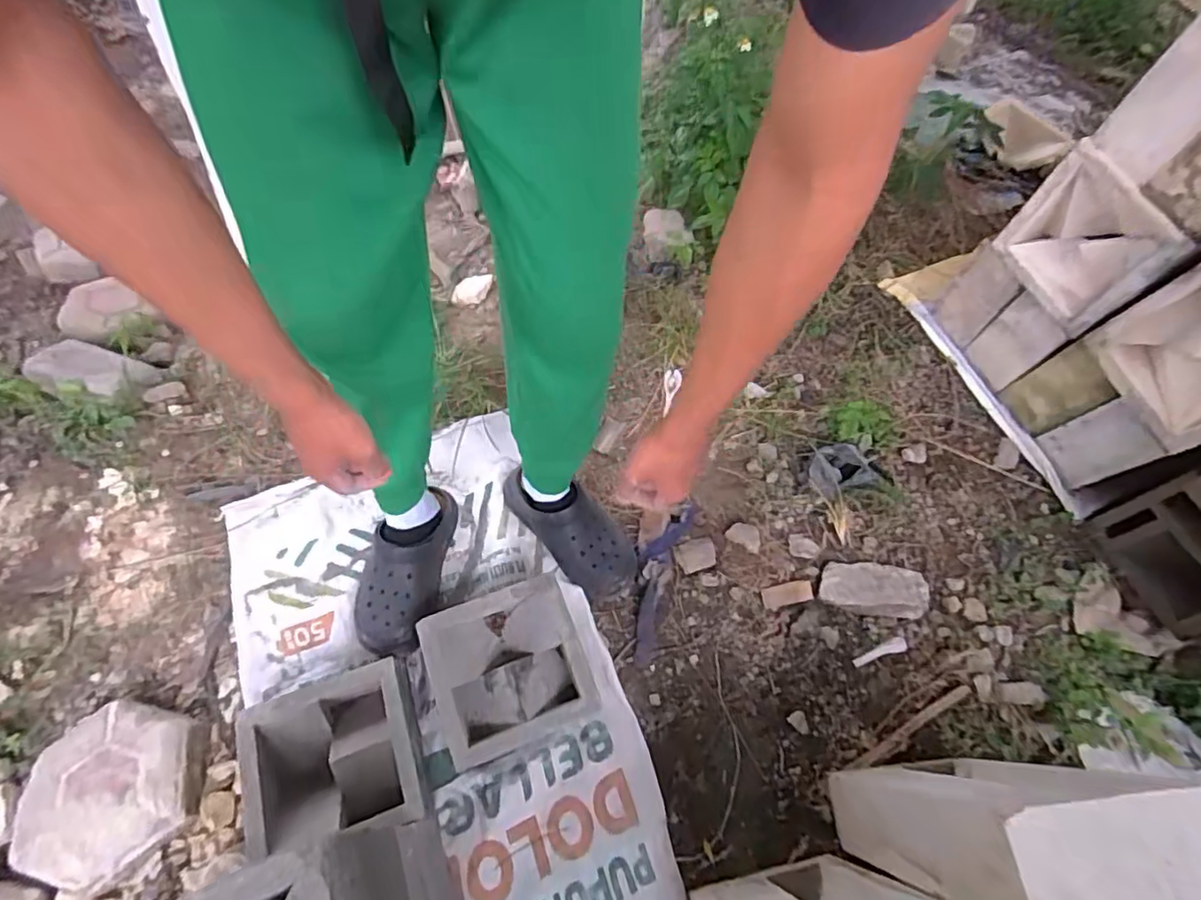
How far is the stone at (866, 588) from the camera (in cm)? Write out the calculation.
Edge pixels: (819, 583), (930, 599)
Actual span ≈ 17.9 cm
Apparent span = √((930 − 819)² + (599 − 583)²) = 112 px
Focal length ≈ 600 px
Distance from the camera = focal length × actual span ÷ apparent span = 600 × 17.9 ÷ 112 = 95.9 cm
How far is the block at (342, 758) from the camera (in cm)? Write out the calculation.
Edge pixels: (240, 779), (418, 733)
Actual span ≈ 23.7 cm
Apparent span = √((418 − 240)² + (779 − 733)²) = 184 px
Distance from the camera = focal length × actual span ÷ apparent span = 600 × 23.7 ÷ 184 = 77.3 cm
